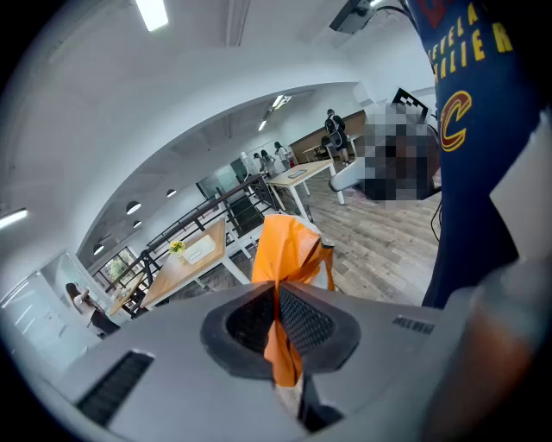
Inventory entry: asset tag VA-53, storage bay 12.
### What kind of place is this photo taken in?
It is a large indoor room with white walls, tables and a wood-look floor.

### what is distance of pixel (172, 259) to the camera
Report lengths in m. Answer in a sentence.
The camera is 1.288 m from pixel (172, 259).

### Which one is closer to the lens, pixel (162, 179) or pixel (272, 226), in this image? Answer in a sentence.
Pretty sure it's pixel (272, 226).

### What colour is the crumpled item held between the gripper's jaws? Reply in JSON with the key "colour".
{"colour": "orange"}

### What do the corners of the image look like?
Dark, from fisheye vignetting

### Give the 3D distance separating pixel (162, 179) and the packet at pixel (290, 260). Report lengths in m. Answer in a sentence.
It comes to 8.075 m.

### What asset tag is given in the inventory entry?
The asset tag is VA-53.

### Need the farther of the packet at pixel (290, 260) and pixel (330, 202) from the camera. Answer in a sentence.
Pixel (330, 202) is further.

